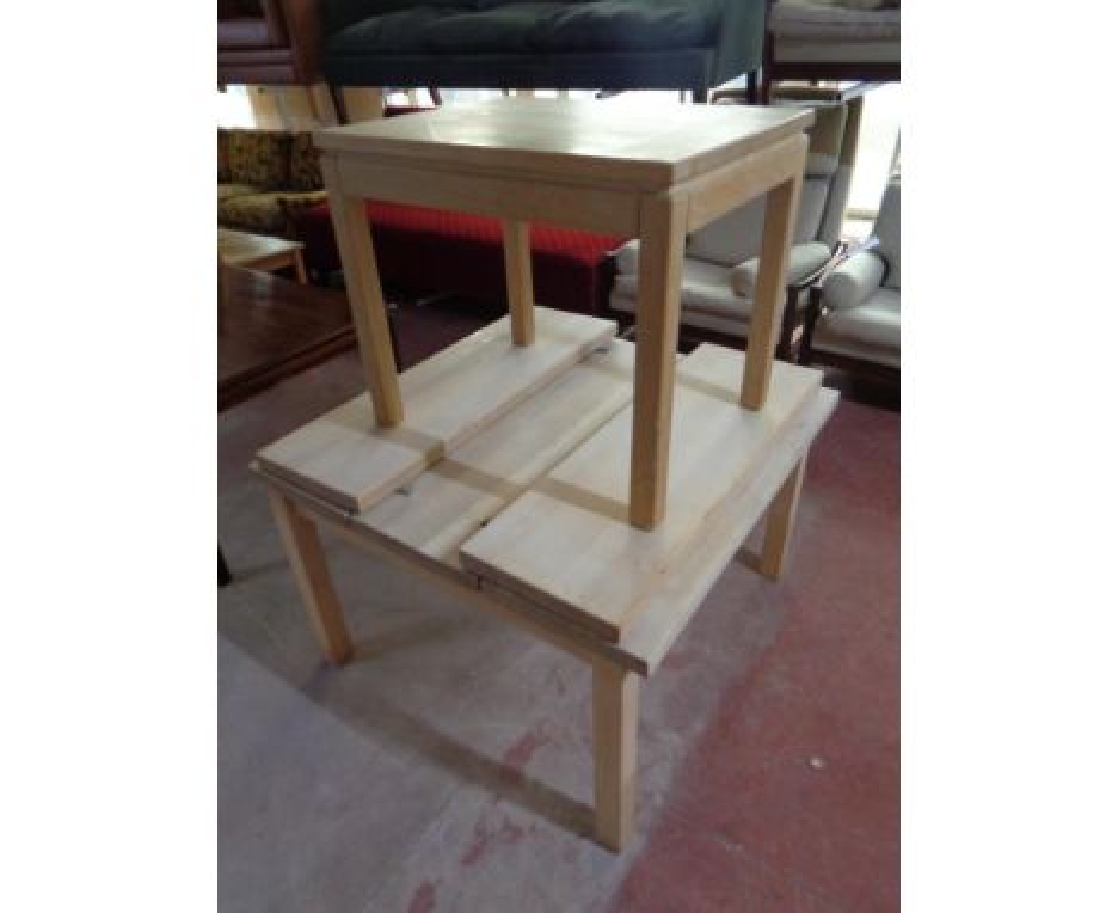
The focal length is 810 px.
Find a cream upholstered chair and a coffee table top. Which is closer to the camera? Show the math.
Cream upholstered chair: at (744, 237), depth ≈ 276.1 cm
Coffee table top: at (569, 137), depth ≈ 102.6 cm
Compare the depths: 102.6 < 276.1
Closer: coffee table top
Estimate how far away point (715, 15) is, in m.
2.325
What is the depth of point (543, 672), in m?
1.682
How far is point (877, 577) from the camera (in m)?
1.887
